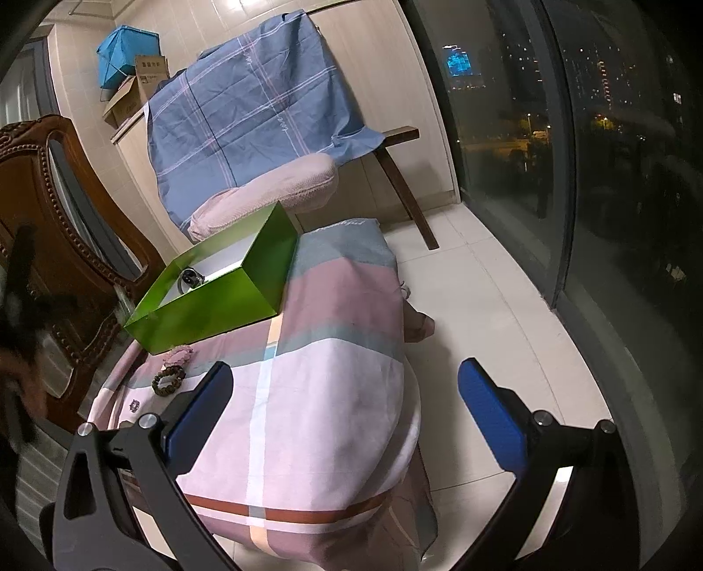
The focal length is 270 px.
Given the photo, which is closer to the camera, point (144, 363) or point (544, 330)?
point (144, 363)

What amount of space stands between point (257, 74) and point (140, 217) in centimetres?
97.7

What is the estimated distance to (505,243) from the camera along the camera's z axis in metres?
0.867

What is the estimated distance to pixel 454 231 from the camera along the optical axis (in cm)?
106.5

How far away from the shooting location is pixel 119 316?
0.351 meters

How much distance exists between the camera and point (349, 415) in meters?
0.191

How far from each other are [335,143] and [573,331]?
3.361ft

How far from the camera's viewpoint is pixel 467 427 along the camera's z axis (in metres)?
0.488

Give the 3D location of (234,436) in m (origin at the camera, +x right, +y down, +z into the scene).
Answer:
(-0.098, 0.131, 0.192)

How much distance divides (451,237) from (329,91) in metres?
0.774

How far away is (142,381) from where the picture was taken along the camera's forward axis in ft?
1.019

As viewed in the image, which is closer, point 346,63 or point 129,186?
point 346,63

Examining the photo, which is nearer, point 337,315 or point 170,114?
point 337,315

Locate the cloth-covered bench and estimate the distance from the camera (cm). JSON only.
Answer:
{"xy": [333, 395], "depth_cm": 19.9}

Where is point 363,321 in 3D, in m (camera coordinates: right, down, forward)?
(0.015, 0.036, 0.266)

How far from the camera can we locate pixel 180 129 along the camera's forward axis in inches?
35.31

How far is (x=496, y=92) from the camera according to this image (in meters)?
0.534

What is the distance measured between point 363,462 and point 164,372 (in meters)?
0.296
